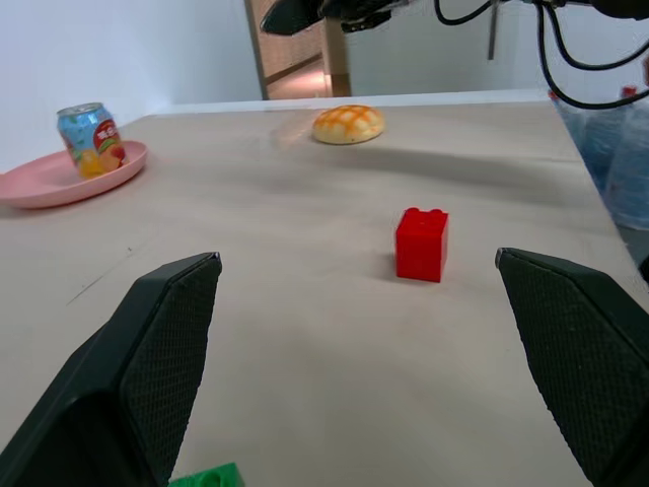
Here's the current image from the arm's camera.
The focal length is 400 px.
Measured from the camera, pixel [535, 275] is 8.7 cm away.
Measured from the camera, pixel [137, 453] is 6.1 cm away.
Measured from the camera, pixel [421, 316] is 24.9 cm away.
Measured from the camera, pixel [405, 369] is 21.5 cm away.
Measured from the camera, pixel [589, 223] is 31.0 cm away.
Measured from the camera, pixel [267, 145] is 57.9 cm away.
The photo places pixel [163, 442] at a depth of 6.7 cm.
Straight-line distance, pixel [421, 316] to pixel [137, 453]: 20.8 cm.
